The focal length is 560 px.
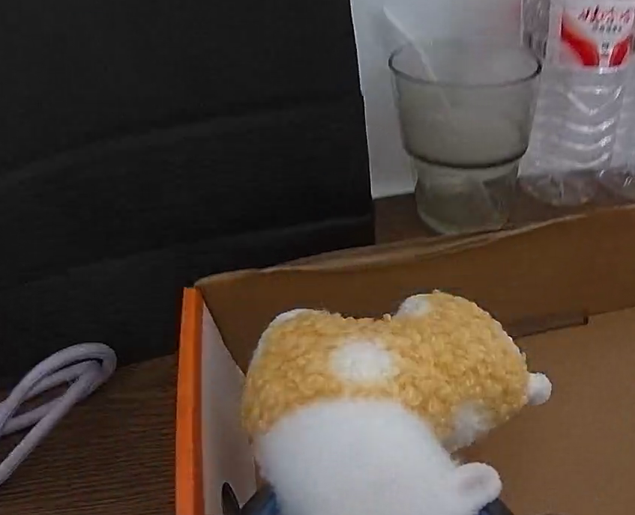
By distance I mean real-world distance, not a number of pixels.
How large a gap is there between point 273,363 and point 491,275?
12.9 cm

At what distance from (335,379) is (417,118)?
0.20 m

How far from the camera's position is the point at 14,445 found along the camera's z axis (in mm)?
264

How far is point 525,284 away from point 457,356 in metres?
0.11

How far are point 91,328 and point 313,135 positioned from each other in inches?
6.20

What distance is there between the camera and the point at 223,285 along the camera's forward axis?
0.23 meters

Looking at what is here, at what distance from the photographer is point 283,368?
0.16 m

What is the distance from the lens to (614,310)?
0.900ft

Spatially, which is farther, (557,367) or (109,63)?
(557,367)

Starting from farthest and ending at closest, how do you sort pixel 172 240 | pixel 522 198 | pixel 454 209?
1. pixel 522 198
2. pixel 454 209
3. pixel 172 240

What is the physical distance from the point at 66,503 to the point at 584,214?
0.28 m

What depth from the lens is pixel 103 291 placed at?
277 millimetres

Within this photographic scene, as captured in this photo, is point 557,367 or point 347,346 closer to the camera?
point 347,346

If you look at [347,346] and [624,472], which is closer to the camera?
[347,346]

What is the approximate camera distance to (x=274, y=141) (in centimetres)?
23.8

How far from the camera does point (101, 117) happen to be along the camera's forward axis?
224 millimetres

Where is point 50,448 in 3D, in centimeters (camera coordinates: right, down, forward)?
(-14.4, 9.4, 26.1)

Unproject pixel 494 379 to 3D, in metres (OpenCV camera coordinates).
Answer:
(0.056, 0.038, 0.168)

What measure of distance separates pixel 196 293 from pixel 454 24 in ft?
0.76

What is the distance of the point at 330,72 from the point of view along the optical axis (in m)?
0.22

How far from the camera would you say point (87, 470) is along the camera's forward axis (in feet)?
0.81

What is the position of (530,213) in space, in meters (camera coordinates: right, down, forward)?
(0.140, -0.033, 0.355)

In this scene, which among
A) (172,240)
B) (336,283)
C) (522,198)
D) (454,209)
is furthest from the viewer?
(522,198)
